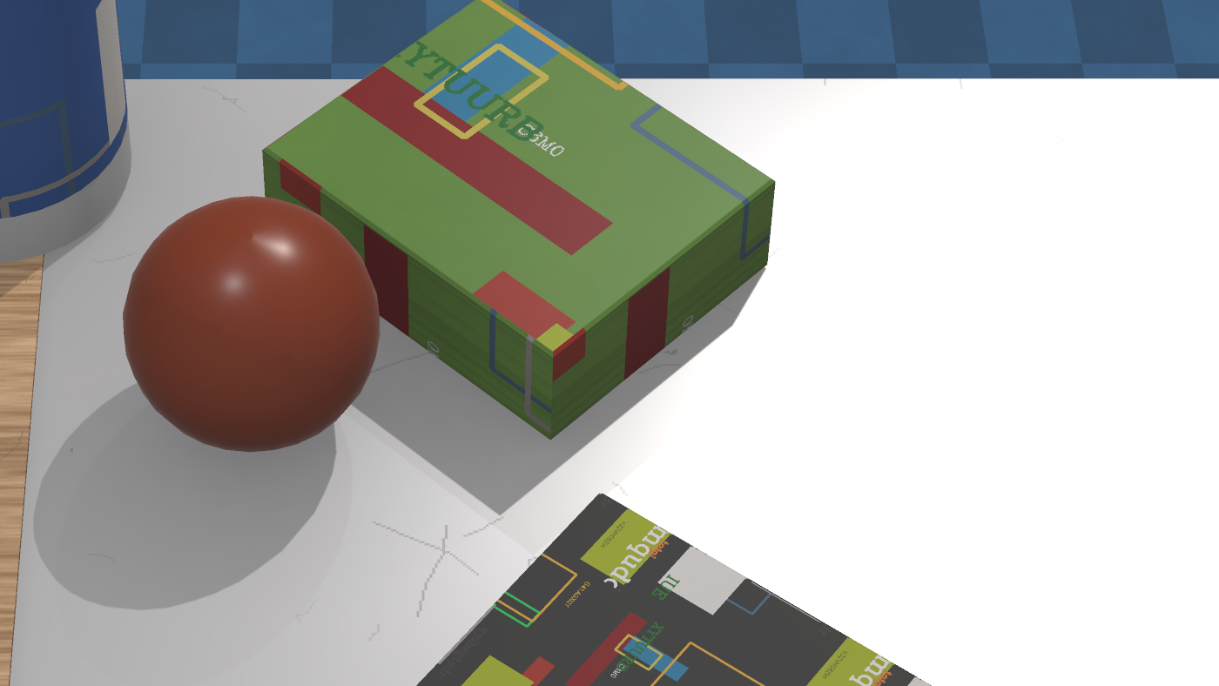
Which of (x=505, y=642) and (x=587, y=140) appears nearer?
(x=505, y=642)

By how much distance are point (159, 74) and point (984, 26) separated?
0.47 meters

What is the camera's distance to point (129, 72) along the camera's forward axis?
1.94 metres

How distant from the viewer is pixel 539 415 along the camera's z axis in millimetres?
789

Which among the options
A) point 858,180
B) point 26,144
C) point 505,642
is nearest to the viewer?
point 505,642

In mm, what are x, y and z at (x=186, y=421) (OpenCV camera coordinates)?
(-92, 17, 761)

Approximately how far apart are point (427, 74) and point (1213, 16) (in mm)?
1245

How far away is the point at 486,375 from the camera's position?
0.80 metres

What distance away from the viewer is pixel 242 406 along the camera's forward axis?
0.75 meters

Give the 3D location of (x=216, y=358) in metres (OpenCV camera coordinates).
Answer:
(-0.084, 0.003, 0.748)

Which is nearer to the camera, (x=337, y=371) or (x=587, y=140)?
(x=337, y=371)

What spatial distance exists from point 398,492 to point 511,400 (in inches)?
1.36

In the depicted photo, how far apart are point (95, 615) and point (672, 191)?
164 millimetres

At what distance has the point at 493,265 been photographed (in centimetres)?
78.7

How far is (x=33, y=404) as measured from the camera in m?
0.79

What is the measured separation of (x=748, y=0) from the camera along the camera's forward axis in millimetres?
1999

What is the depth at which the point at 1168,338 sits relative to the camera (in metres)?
0.82

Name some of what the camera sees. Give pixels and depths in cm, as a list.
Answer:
- ball (251, 324): 74.6 cm
